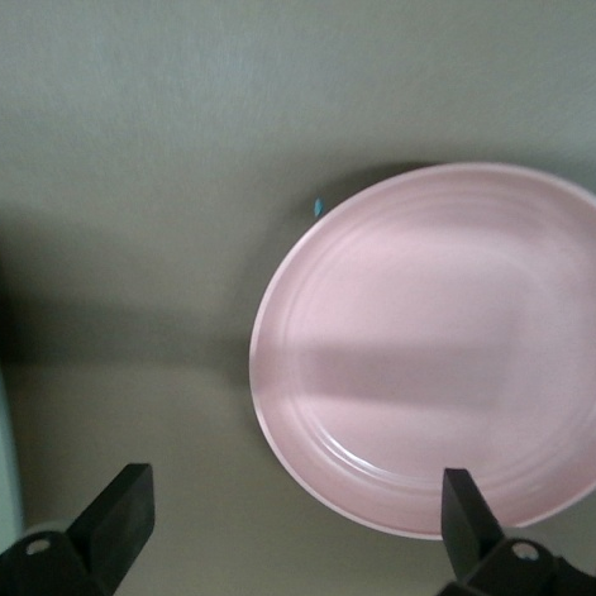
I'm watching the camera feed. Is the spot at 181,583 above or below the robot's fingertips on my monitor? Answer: below
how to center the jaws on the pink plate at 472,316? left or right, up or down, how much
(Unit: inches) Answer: right: 3.3, then up: 2.0
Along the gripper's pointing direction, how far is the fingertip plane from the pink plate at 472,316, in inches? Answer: 3.6
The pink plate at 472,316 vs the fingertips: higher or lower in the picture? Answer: higher
